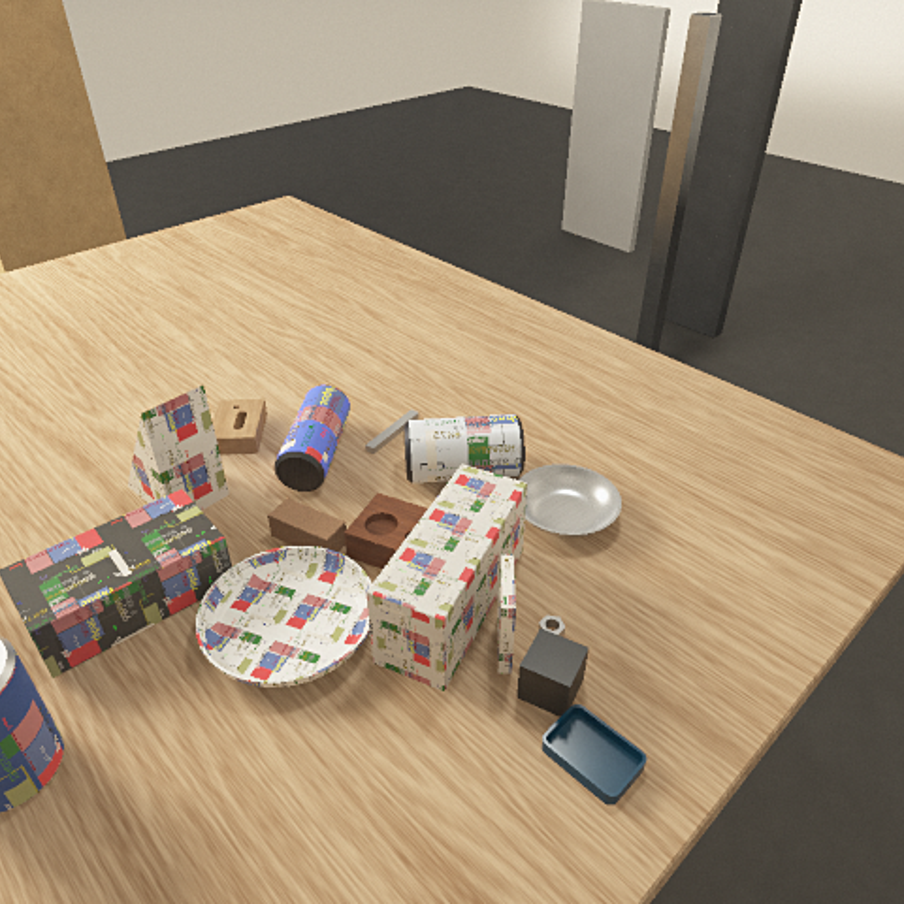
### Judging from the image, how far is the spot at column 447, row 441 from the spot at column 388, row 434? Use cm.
12

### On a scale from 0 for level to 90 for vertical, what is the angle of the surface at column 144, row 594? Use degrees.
90

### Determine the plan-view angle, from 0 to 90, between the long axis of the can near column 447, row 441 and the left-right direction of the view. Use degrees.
6

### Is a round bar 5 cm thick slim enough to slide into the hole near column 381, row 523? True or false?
False

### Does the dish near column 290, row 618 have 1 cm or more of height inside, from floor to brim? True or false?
True

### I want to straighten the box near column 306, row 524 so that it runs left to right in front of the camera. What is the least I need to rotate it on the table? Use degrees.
30

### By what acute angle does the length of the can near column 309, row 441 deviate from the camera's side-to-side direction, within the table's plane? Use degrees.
84

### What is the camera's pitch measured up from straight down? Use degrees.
53

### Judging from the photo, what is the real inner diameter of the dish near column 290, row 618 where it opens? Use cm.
14

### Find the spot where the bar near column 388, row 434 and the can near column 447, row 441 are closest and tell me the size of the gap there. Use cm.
4

